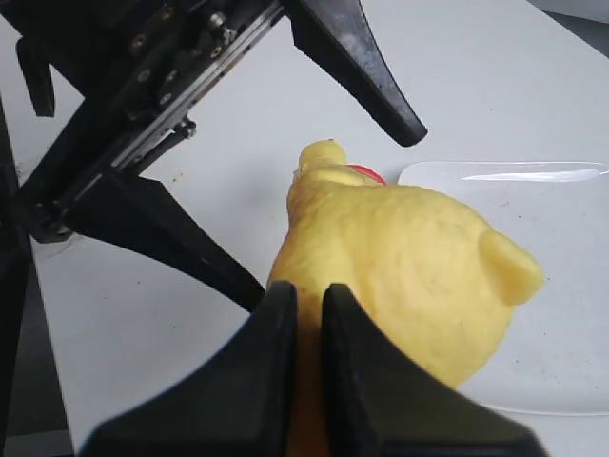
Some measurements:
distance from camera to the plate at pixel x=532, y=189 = 0.461 meters
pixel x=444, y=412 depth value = 0.061 meters
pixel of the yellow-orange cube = yellow-orange cube not found
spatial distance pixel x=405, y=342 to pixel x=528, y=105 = 0.484 meters
